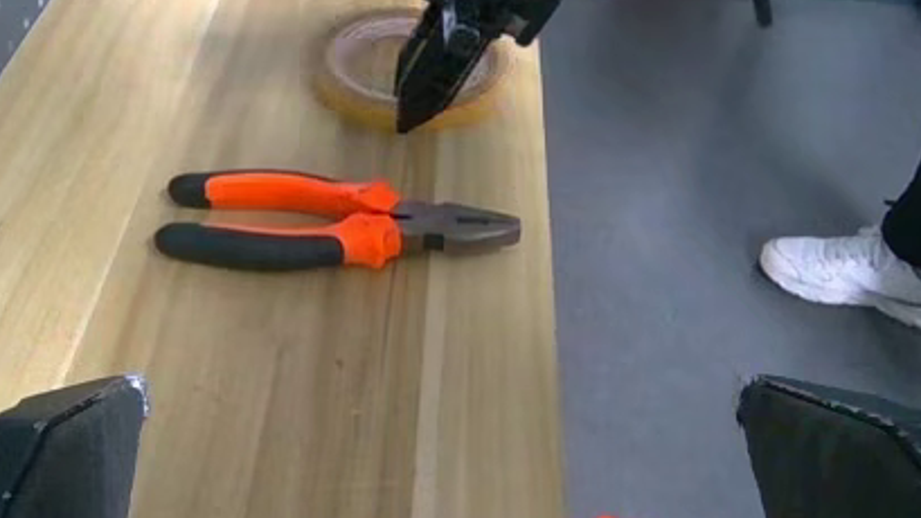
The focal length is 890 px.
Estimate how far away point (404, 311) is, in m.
0.372
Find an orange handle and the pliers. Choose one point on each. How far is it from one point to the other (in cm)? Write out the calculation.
Orange handle: at (233, 190), depth ≈ 40.0 cm
Pliers: at (379, 226), depth ≈ 38.2 cm
Gap in the image plane ≈ 6.8 cm
Depth gap = 40.0 − 38.2 = 1.8 cm
Straight-line distance = √(gap in the image plane² + depth gap²) = √(6.8² + 1.8²) = 7.0 cm
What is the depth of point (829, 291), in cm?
124.8
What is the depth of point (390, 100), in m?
0.459
